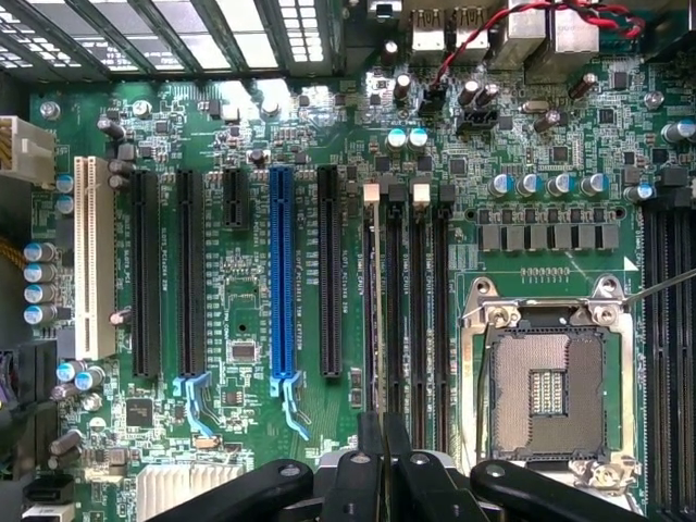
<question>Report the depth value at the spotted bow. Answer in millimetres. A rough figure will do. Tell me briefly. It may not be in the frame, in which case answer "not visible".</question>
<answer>not visible</answer>
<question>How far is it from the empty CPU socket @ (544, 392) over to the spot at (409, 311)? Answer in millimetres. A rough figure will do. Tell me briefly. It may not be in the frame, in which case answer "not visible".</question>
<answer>Approximately 70 millimeters.</answer>
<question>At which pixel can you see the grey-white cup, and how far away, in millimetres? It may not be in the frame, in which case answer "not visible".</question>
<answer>not visible</answer>
